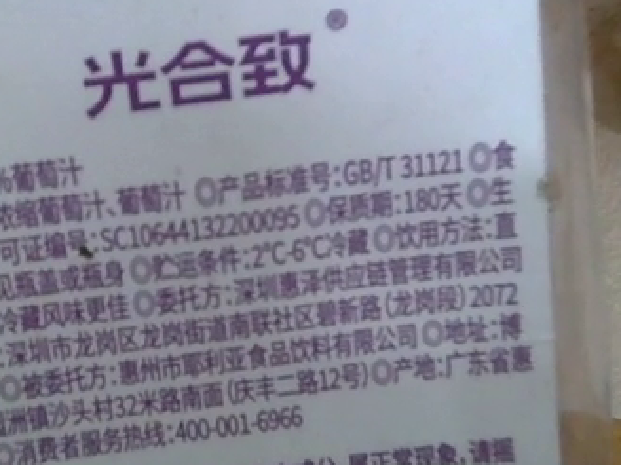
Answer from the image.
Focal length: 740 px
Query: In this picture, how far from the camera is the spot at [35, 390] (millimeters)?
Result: 57
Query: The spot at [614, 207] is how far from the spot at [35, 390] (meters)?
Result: 0.083
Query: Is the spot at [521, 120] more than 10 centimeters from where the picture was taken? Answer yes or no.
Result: no
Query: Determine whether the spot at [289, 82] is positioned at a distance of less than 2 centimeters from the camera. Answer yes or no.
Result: no
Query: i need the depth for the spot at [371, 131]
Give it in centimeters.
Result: 5.8
